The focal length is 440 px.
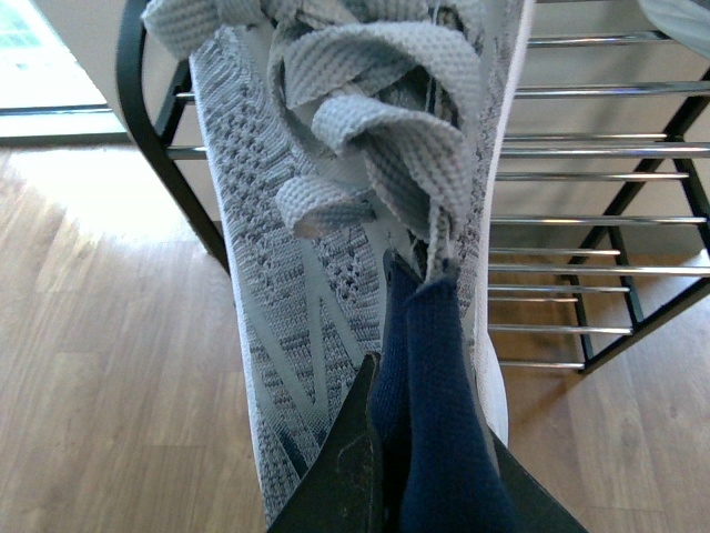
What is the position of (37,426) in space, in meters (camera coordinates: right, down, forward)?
(-0.466, 0.226, 0.643)

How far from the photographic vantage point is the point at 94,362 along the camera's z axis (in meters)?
0.686

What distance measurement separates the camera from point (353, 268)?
110 millimetres

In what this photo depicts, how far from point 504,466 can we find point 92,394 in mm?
744

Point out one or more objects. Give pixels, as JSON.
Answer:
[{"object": "rack", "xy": [599, 150]}]

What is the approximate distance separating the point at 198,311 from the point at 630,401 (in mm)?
654

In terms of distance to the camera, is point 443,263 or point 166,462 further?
point 166,462

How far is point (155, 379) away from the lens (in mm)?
663

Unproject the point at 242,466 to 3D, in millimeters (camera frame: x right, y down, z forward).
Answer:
(-151, 260, 592)

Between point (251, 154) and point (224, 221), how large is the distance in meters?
0.020

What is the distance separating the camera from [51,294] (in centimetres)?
76.1

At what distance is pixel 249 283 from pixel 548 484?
584 millimetres

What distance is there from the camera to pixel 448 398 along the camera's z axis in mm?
62

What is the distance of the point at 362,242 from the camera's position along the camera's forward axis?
0.107m

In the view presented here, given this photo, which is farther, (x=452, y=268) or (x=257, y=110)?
(x=257, y=110)

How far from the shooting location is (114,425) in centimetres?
63.4

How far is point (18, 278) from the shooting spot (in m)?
0.788

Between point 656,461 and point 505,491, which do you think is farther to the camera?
point 656,461
